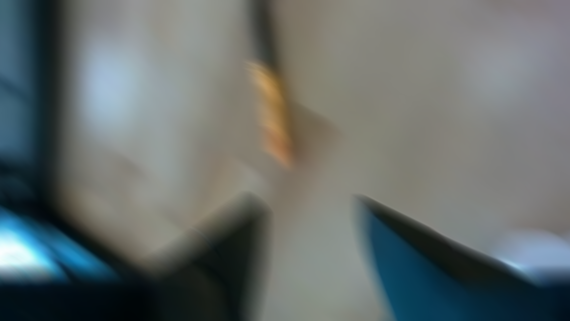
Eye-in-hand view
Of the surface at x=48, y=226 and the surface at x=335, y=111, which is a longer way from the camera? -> the surface at x=48, y=226
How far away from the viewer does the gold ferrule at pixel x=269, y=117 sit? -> about 17.6 cm
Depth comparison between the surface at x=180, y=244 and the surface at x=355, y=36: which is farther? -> the surface at x=180, y=244
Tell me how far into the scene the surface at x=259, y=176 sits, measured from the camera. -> about 19.2 cm
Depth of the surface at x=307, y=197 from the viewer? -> about 18.6 cm
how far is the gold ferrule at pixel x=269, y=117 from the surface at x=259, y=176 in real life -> about 4.1 cm
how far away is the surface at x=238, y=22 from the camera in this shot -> about 16.5 cm
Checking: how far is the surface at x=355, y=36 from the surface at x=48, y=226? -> about 30.8 cm
